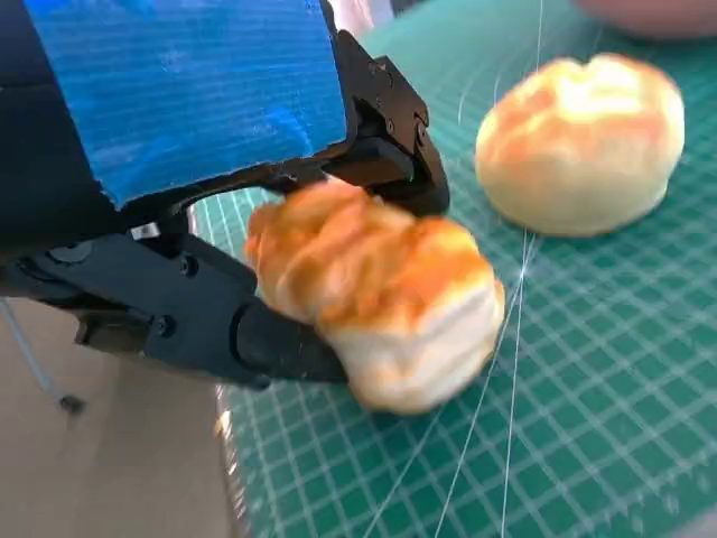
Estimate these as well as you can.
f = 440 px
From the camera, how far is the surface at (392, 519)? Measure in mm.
approximately 126 mm
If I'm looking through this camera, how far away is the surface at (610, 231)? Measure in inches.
approximately 6.6 in
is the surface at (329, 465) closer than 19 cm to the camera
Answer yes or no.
yes
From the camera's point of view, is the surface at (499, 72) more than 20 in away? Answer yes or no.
no
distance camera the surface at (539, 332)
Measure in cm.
approximately 15.1 cm
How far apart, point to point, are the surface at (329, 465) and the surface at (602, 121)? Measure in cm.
approximately 14.7 cm
